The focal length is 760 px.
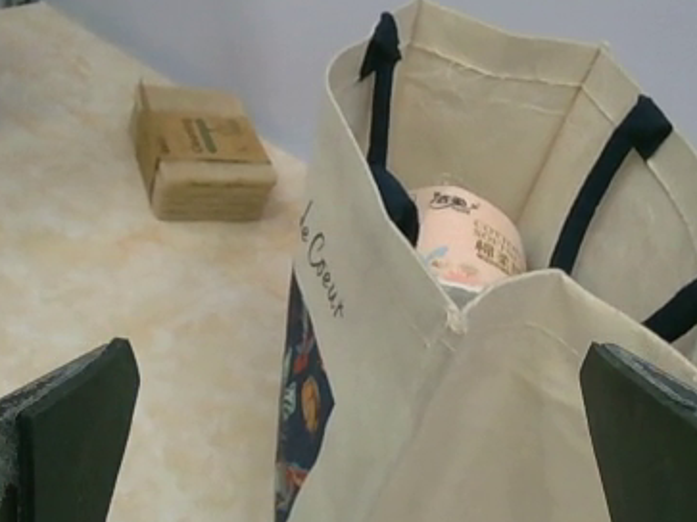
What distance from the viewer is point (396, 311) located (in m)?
0.28

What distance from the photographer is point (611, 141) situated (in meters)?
0.45

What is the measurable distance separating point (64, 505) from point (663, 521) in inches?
3.52

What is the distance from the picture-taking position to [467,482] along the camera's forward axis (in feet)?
1.10

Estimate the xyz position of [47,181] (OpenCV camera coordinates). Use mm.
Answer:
(-250, -66, 632)

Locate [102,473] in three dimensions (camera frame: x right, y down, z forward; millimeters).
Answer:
(-42, 37, 132)

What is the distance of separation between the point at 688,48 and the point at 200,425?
0.45 metres

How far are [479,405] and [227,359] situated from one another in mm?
266

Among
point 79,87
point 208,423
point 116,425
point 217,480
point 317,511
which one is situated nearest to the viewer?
point 116,425

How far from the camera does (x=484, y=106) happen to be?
509mm

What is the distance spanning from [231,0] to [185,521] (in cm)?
52.6

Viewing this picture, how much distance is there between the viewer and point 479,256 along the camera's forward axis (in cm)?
46.0

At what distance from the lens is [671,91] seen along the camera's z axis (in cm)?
58.4

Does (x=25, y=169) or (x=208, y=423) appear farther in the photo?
(x=25, y=169)

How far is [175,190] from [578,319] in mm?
411

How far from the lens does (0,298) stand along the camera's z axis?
1.715 ft

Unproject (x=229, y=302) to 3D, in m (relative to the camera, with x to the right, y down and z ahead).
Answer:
(-0.091, 0.032, 0.586)

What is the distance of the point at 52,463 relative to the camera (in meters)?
0.11

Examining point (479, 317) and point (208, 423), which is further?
point (208, 423)

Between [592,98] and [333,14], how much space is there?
0.31m

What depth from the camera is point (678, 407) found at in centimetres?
10.6

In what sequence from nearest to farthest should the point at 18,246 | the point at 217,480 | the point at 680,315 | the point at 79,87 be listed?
the point at 680,315, the point at 217,480, the point at 18,246, the point at 79,87
